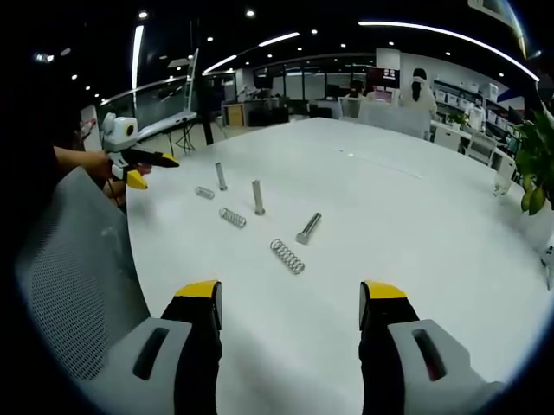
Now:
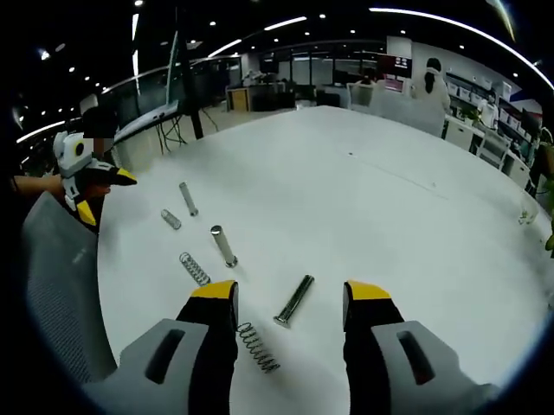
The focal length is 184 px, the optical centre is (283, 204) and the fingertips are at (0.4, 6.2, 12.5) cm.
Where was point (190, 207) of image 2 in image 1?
[221, 183]
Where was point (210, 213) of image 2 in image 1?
[237, 188]
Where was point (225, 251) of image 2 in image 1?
[258, 200]
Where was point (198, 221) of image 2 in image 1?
[228, 193]
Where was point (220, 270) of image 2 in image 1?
[252, 217]
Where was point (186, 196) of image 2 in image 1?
[220, 174]
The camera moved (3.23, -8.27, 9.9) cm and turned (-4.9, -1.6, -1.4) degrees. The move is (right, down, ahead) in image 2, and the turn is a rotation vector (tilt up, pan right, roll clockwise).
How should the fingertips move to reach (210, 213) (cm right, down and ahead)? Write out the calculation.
In image 1: (237, 188)
Lens distortion: small
With the camera's turn undone = (237, 188) rotated by (4.9, 1.6, 1.4) degrees = (243, 171)
Disparity in y = 171 − 213 = -42 px
Pixels from centre = 171 − 204 = -33 px
Depth = (focal length × move down − pixels from centre × move ahead) ÷ disparity = (184 × (-8.27) − (-33) × 9.9) ÷ (-42) = (-1521.68 − (-326.7)) ÷ (-42) = -1194.98 ÷ (-42) = 28.5 cm
Right of the camera ≈ -12.0 cm
Down from the camera ≈ 1.5 cm
From the fingertips = (right, down, depth) − fingertips = (-12.0, 1.5, 28.5) − (0.4, 6.2, 12.5) = (-12.4, -4.7, 16.0) cm
Is that point where the fingertips would close? no
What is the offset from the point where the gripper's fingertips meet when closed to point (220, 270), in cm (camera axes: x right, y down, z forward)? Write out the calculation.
In image 1: (252, 217)
Lens distortion: too large to triangulate
Estimated depth ≈ 19.6 cm
Right of the camera ≈ -7.4 cm
Down from the camera ≈ 7.7 cm
From the fingertips = (right, down, depth) − fingertips = (-7.4, 7.7, 19.6) − (0.4, 6.2, 12.5) = (-7.8, 1.5, 7.1) cm
Is that point where the fingertips would close? no
